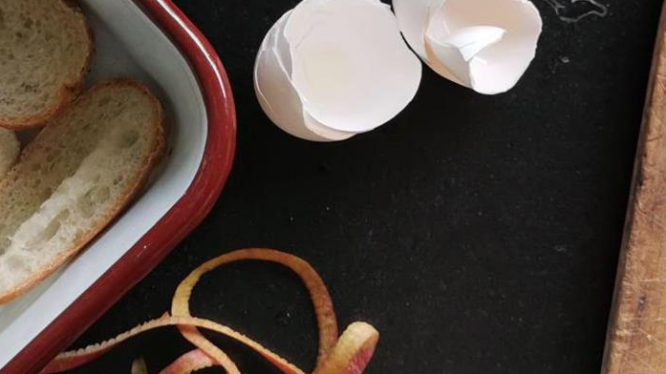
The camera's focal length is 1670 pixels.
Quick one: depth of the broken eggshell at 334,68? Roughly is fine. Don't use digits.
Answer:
Fifty-six centimetres
